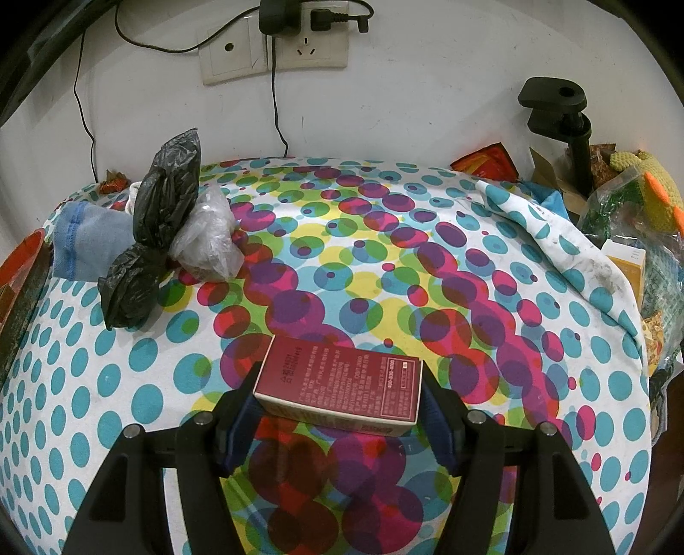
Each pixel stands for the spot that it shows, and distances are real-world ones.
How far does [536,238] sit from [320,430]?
0.704ft

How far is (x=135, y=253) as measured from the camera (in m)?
0.12

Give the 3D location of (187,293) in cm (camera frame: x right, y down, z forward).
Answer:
(-10.3, -0.1, 16.1)

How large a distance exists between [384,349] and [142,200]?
166mm

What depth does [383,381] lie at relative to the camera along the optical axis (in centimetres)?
9.5

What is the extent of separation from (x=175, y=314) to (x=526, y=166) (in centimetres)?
42.0

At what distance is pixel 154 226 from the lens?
0.412 ft

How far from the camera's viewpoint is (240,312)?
0.494ft

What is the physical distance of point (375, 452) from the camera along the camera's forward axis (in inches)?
3.97

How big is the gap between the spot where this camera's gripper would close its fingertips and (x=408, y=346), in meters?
0.04

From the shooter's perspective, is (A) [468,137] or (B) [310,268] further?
(A) [468,137]

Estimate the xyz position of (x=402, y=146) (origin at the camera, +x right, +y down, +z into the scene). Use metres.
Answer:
(0.079, -0.177, 0.271)

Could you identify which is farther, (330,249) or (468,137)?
(468,137)

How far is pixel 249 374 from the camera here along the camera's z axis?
0.10m

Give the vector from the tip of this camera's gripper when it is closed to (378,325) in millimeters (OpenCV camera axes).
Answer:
(22, -20, 15)

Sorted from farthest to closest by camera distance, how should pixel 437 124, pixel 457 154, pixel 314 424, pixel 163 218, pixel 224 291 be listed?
1. pixel 457 154
2. pixel 437 124
3. pixel 224 291
4. pixel 163 218
5. pixel 314 424

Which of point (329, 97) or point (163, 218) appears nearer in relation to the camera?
point (163, 218)

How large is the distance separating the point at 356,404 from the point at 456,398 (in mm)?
37

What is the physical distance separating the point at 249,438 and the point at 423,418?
6.7 centimetres

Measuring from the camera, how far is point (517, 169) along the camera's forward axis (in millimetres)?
260

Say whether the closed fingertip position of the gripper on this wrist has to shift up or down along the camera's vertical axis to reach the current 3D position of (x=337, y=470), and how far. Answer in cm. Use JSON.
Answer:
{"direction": "down", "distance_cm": 4.0}

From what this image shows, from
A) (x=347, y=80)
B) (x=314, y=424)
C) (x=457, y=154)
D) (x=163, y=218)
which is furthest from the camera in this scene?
(x=457, y=154)

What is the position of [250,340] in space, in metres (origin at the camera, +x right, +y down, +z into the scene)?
(-0.048, 0.025, 0.138)

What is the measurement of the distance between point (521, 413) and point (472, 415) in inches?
2.64

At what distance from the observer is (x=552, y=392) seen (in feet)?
0.36

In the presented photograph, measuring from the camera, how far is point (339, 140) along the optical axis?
274 mm

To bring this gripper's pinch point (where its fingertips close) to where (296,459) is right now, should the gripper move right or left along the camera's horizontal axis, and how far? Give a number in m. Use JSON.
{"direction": "left", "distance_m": 0.019}
